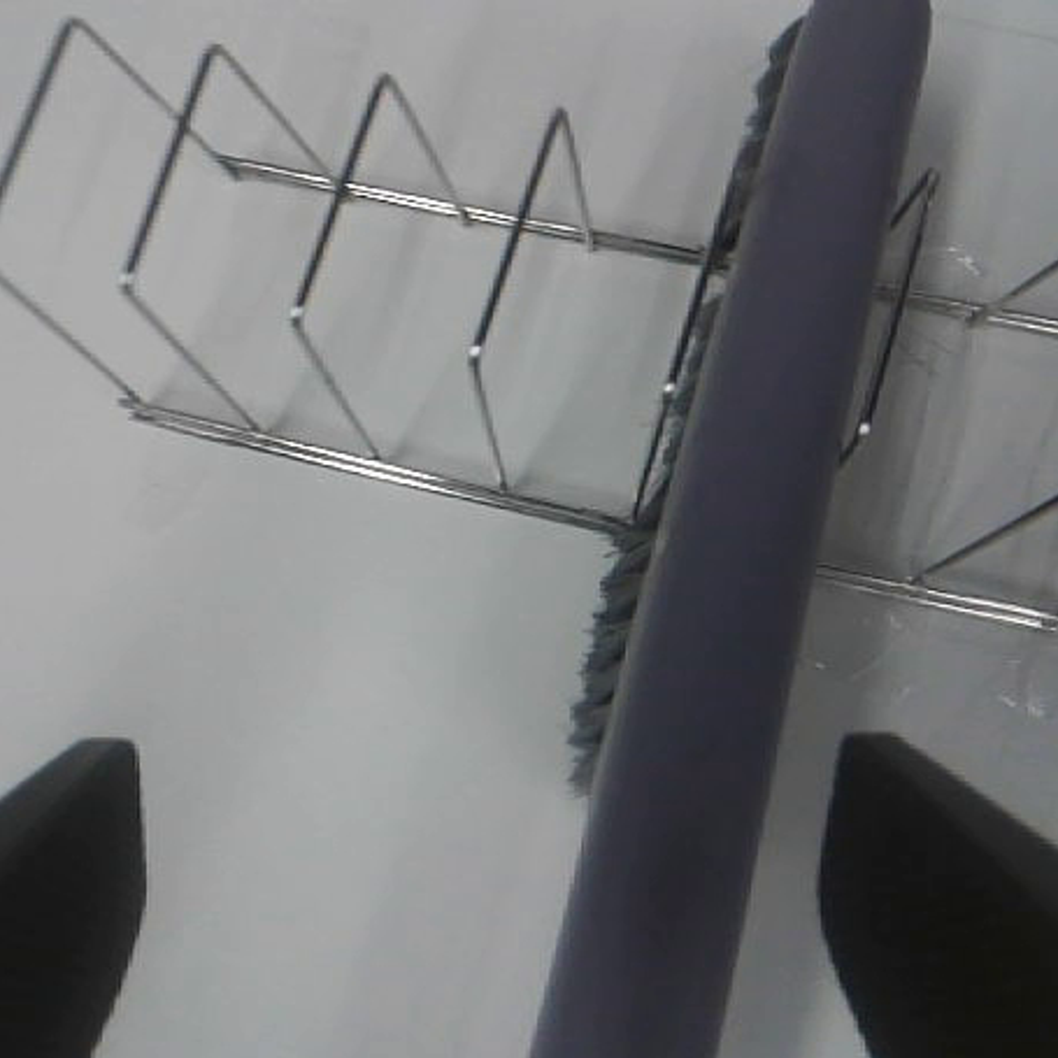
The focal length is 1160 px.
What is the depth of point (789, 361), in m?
0.218
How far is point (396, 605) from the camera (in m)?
0.321
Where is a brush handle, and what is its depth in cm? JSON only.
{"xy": [649, 940], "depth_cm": 18.3}
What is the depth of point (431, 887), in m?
0.306
